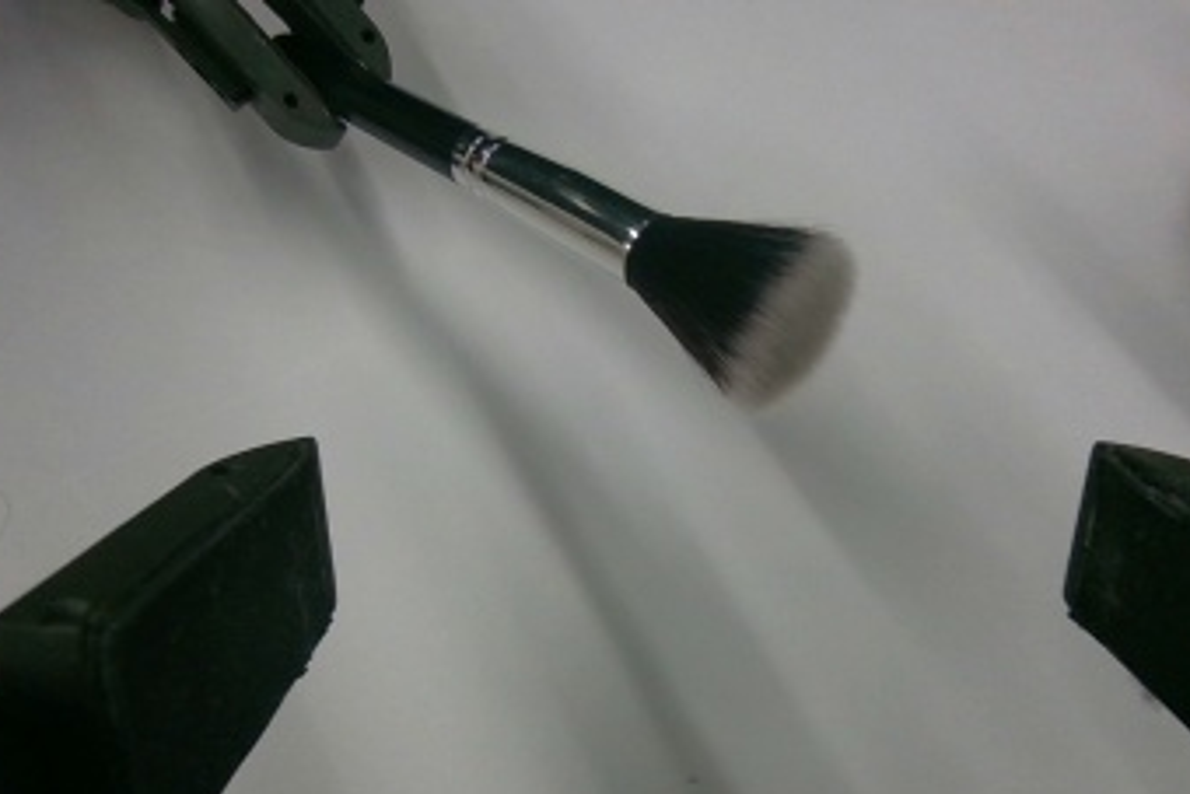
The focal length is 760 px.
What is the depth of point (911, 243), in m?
0.191
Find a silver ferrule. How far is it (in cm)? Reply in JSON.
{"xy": [547, 194], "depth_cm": 13.0}
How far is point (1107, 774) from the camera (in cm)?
14.3
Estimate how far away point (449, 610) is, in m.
0.159
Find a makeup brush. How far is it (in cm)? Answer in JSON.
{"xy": [743, 285], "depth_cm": 11.0}
